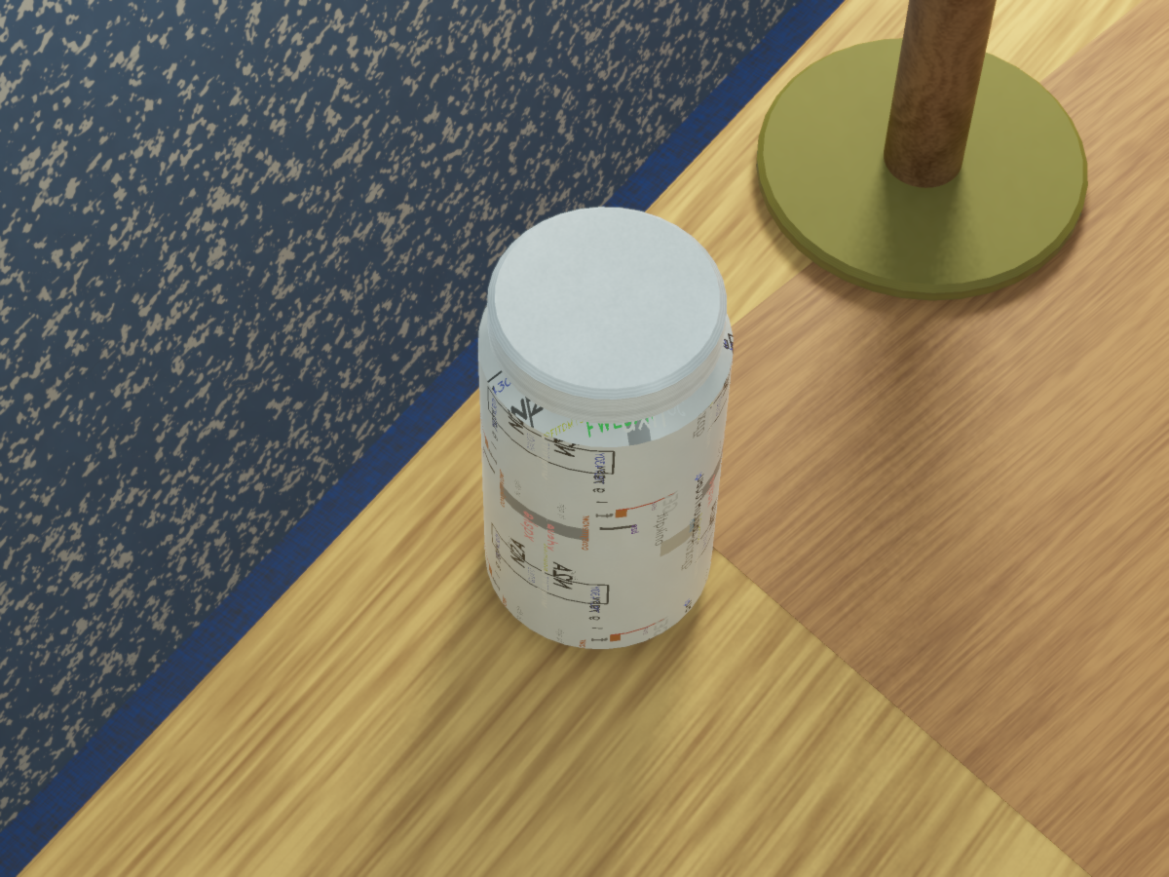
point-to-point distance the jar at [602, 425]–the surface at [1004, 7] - 0.32 m
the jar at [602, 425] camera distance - 0.68 m
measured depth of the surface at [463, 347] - 1.59 m
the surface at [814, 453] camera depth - 0.82 m
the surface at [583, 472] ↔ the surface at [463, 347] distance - 0.91 m
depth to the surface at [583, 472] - 0.69 m
